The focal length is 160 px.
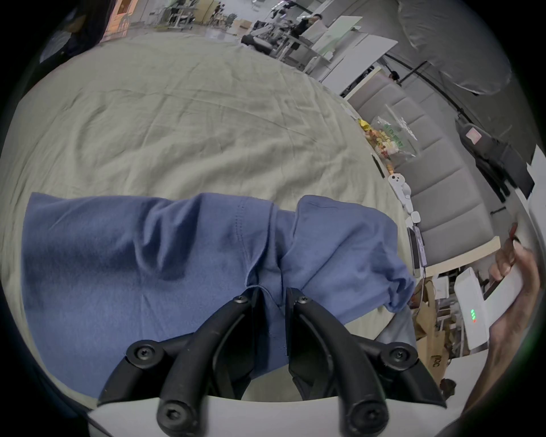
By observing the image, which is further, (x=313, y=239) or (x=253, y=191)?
(x=253, y=191)

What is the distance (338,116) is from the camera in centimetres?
49.4

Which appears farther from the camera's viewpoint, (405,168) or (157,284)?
(405,168)

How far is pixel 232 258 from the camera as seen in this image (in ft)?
0.40

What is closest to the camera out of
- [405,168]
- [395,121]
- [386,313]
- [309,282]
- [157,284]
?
[157,284]

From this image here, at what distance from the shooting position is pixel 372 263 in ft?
0.49

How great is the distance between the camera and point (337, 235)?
0.15 meters

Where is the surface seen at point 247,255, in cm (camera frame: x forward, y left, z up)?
(12.4, 2.0, -2.8)

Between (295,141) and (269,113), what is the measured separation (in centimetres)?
7.3

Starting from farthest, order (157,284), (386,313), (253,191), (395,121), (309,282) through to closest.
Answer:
(395,121) > (386,313) > (253,191) > (309,282) > (157,284)

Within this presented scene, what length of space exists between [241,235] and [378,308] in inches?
10.09

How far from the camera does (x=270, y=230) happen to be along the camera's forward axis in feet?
0.44

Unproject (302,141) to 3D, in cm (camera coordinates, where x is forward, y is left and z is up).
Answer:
(26.5, -5.2, 13.8)

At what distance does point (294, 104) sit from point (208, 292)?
1.357 ft

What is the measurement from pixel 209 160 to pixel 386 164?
704 mm

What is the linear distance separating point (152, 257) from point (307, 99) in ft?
1.76

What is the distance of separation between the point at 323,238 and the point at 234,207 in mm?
85

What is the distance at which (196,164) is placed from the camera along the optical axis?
5.71 inches

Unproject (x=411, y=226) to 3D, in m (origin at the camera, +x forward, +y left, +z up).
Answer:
(0.459, -0.510, -0.026)

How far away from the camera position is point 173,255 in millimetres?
102

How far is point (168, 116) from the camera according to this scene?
0.15m

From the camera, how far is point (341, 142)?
14.59 inches

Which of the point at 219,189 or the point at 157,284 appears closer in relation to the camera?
the point at 157,284
